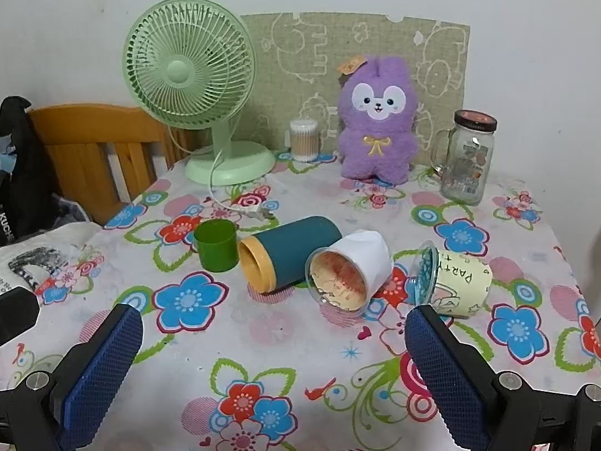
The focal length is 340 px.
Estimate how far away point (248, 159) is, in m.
0.637
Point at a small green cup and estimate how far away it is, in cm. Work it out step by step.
Pixel: (215, 236)
Endpoints: (212, 219), (223, 271)
Span in the image = √((223 − 212)² + (271 − 219)²) = 53 px
Actual span ≈ 6.7 cm
Distance from the camera = focal length × actual span / span in the image = 340 × 6.7 / 53 = 43.0 cm
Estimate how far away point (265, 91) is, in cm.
66.4
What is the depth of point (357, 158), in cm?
56.4
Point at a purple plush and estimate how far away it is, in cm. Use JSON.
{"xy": [378, 100], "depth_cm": 53.0}
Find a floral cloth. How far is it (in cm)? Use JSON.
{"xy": [255, 418], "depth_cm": 24.8}
